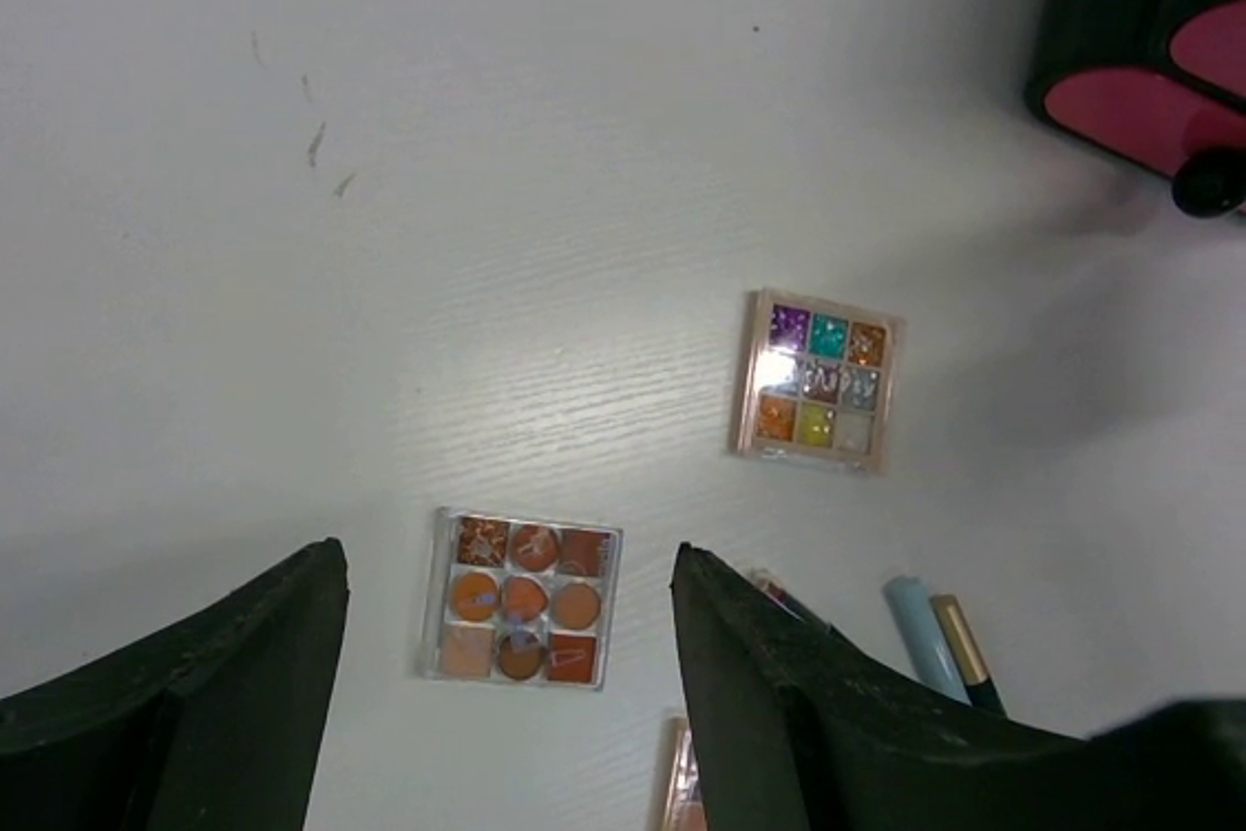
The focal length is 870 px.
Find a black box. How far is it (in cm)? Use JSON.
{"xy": [1147, 14], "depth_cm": 33.9}
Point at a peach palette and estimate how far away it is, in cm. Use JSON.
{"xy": [683, 810], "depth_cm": 35.6}
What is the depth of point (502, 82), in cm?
33.6
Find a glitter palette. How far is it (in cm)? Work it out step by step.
Location: (820, 381)
Edges: (804, 456), (825, 301)
Apparent size = sqrt((825 - 804)**2 + (456 - 301)**2) = 156 px
True size ~ 6.7 cm
Distance from the camera = focal length * true size / apparent size = 870 * 6.7 / 156 = 37.4 cm
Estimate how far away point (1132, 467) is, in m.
0.420
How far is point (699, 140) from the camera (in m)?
0.358
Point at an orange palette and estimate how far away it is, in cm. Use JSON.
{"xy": [522, 597], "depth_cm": 33.7}
